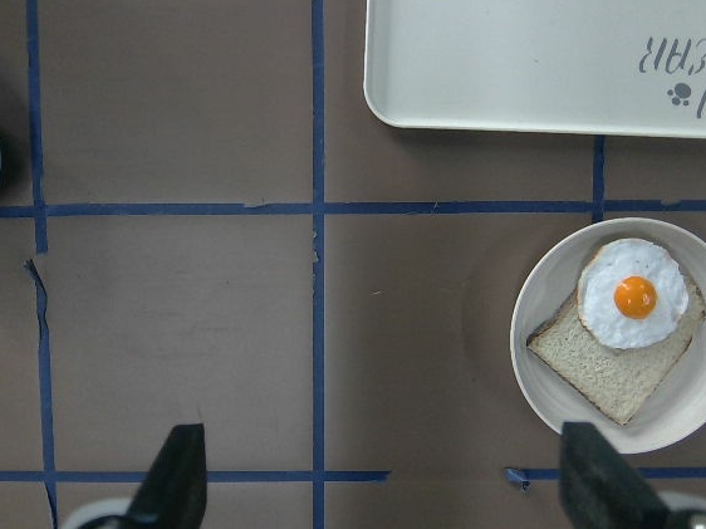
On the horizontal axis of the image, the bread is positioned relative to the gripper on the right.
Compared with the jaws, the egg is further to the right in the image.
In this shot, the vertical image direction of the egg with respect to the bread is up.
